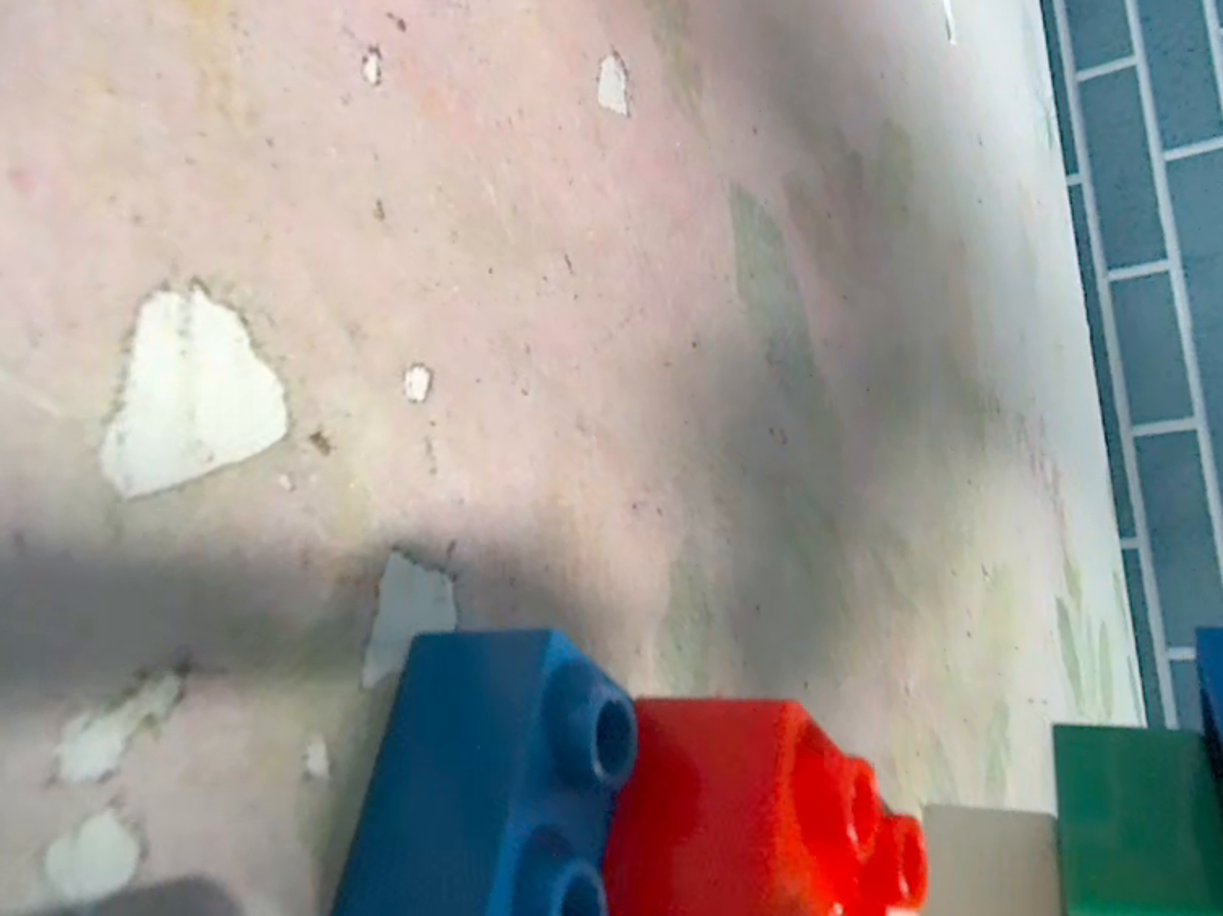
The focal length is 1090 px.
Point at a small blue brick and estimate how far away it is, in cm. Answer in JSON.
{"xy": [471, 897], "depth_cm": 9.4}
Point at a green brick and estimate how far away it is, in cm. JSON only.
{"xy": [1152, 890], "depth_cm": 12.9}
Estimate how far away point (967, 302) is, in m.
0.367
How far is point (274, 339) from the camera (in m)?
0.107
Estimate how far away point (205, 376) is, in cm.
10.0
